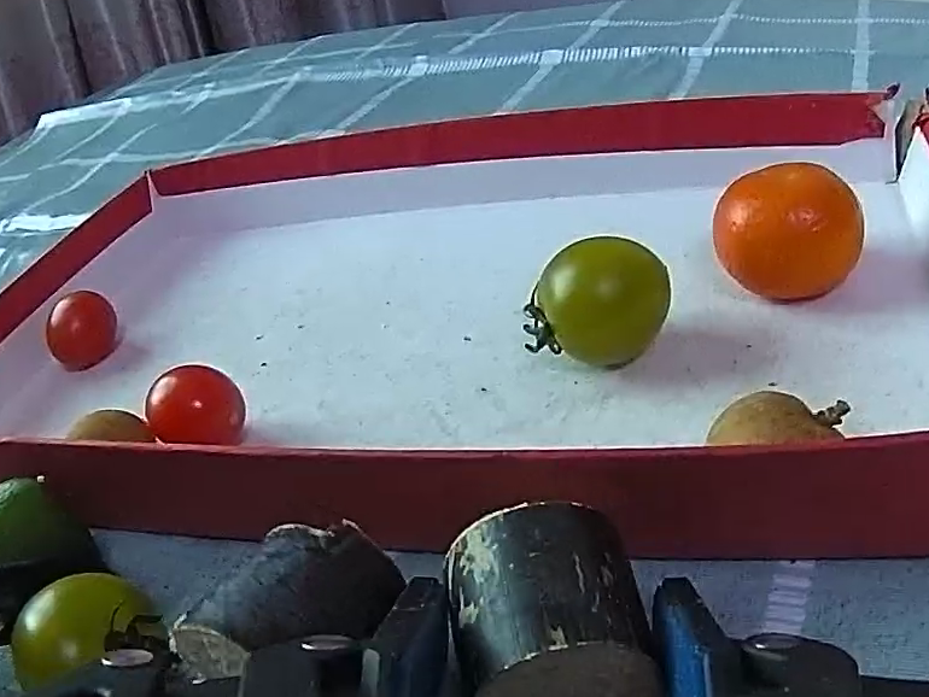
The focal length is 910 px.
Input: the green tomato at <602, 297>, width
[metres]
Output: 0.035 m
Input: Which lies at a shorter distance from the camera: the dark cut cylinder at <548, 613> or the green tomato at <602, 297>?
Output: The dark cut cylinder sits closer.
